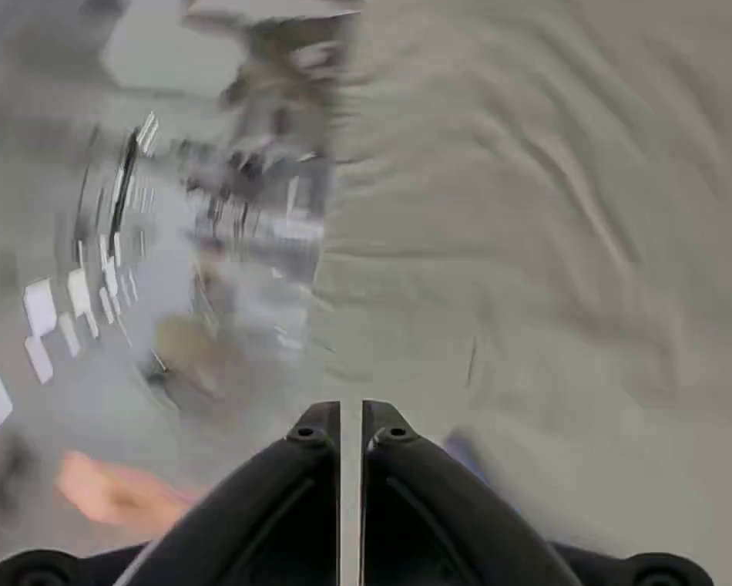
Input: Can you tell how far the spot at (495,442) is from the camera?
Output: Around 51.5 centimetres.
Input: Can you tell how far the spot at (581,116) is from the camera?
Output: Around 41.6 centimetres.
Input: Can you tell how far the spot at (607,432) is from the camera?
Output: Around 35.5 centimetres.
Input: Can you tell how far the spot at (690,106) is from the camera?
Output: Around 27.9 centimetres.
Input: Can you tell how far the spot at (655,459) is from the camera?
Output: Around 29.8 centimetres.
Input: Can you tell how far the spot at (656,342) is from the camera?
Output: Around 31.9 centimetres.
